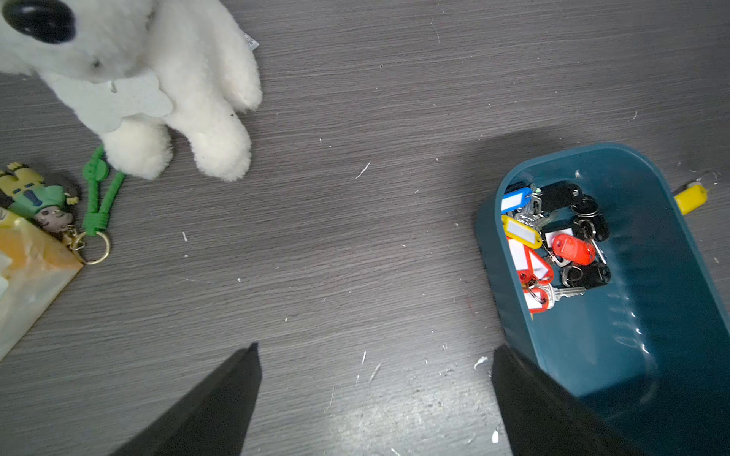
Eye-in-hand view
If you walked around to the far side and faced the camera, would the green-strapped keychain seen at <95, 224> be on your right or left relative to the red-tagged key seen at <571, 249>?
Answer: Right.
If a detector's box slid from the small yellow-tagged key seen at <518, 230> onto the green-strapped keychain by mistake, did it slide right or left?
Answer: Left.
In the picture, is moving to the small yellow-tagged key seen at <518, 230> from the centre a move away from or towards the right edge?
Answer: Towards.
